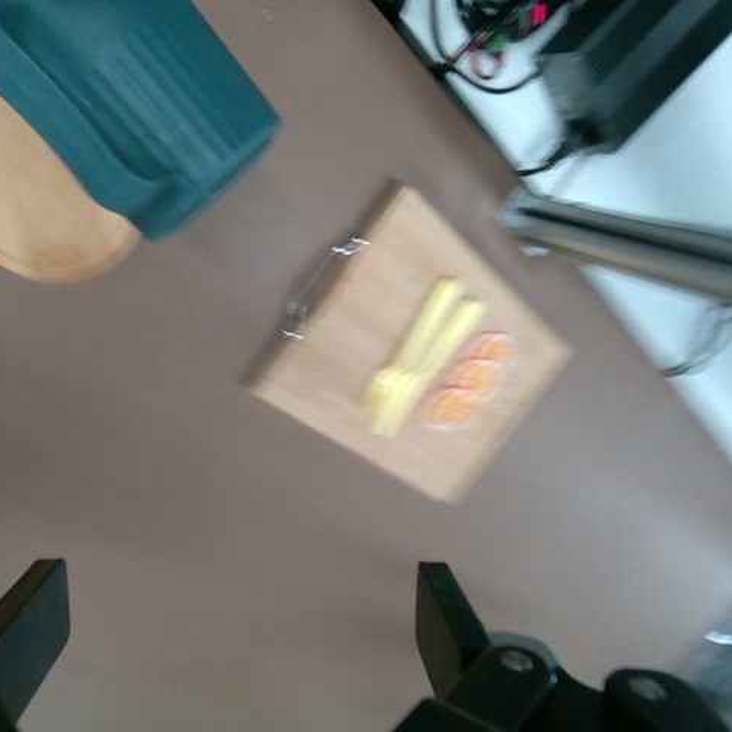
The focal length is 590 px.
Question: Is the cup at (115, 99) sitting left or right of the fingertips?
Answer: For the cup at (115, 99), it's left.

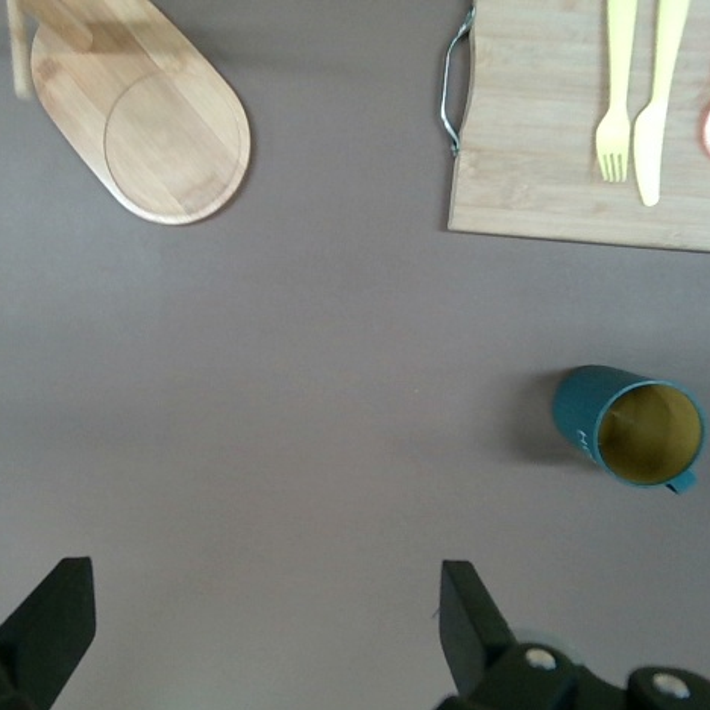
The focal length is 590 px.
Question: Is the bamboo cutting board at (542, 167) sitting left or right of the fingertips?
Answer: For the bamboo cutting board at (542, 167), it's right.

